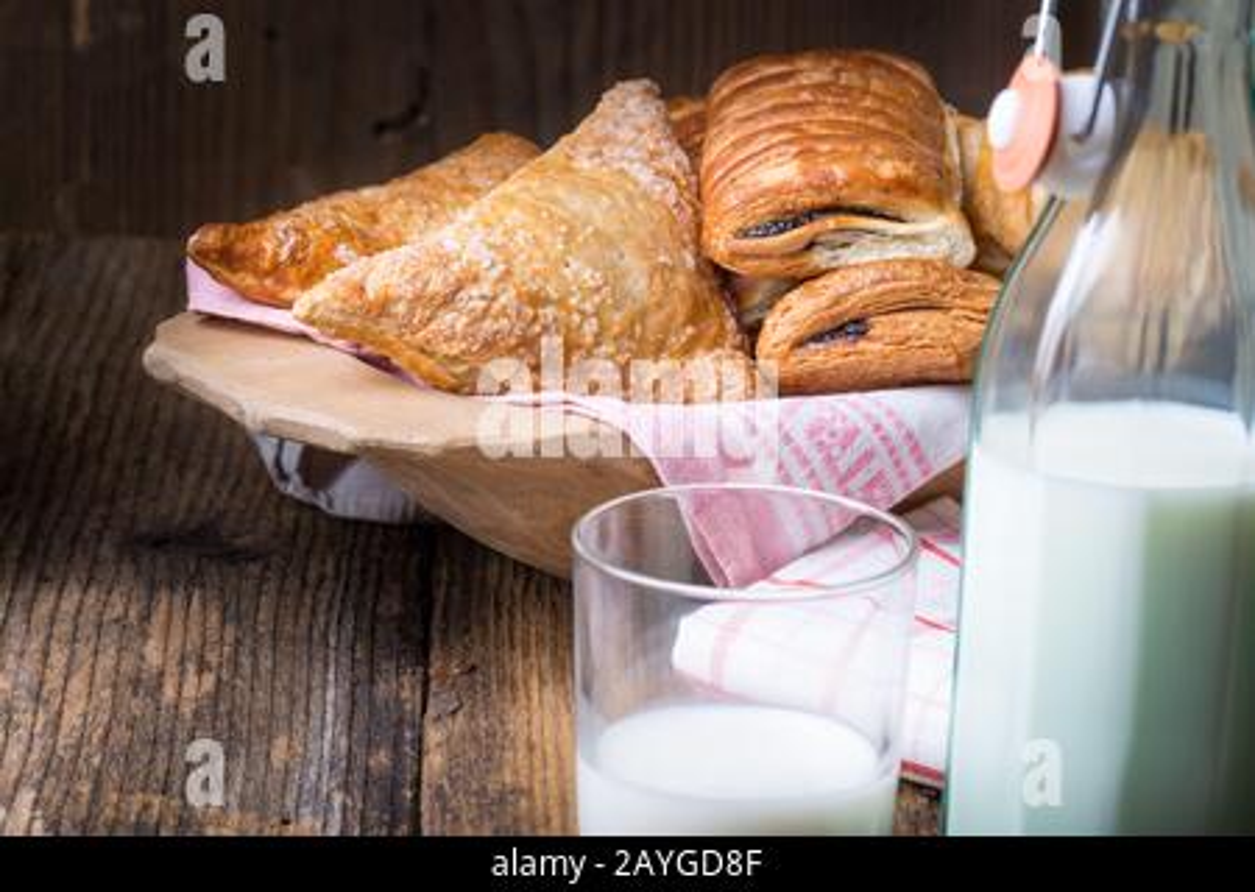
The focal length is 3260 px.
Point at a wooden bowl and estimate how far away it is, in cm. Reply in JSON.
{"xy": [414, 436], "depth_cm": 92.3}
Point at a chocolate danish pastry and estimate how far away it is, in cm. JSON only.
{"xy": [829, 165], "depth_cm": 101.7}
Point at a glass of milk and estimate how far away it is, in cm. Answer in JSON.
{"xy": [740, 662], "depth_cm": 82.9}
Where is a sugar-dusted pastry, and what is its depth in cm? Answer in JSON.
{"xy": [548, 266], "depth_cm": 99.3}
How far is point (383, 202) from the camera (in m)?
1.094
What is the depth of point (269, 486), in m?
1.116
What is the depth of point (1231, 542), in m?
0.768
